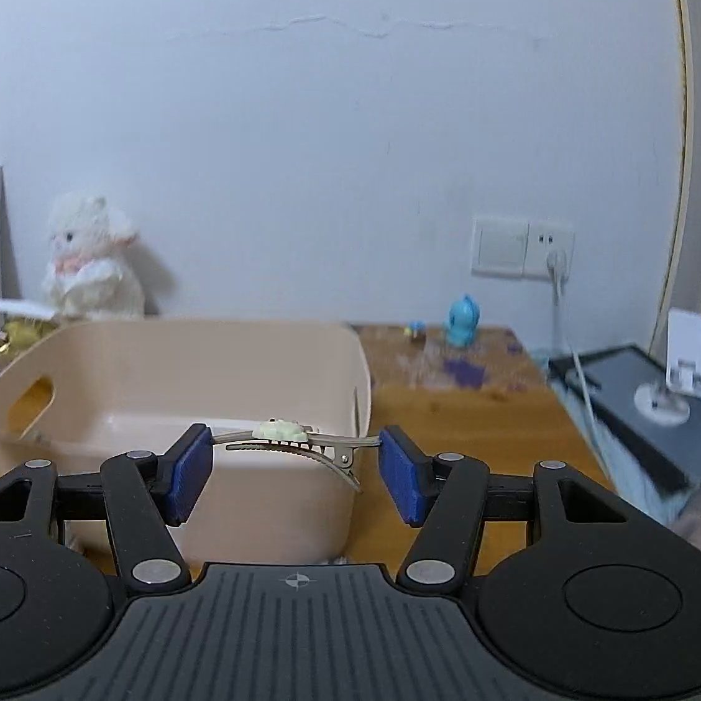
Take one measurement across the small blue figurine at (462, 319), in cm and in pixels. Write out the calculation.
Real size ≈ 7.5 cm
Edge pixels: (455, 346), (469, 295)
Apparent size = √((469 − 455)² + (346 − 295)²) = 53 px
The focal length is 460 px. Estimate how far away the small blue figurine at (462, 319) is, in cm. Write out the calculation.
Depth = focal length × real size / apparent size = 460 × 7.5 / 53 = 65.1 cm
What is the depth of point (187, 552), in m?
0.293
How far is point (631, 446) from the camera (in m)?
0.480
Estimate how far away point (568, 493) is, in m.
0.078
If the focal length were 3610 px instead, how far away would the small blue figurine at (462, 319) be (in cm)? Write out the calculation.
Depth = focal length × real size / apparent size = 3610 × 7.5 / 53 = 510.8 cm
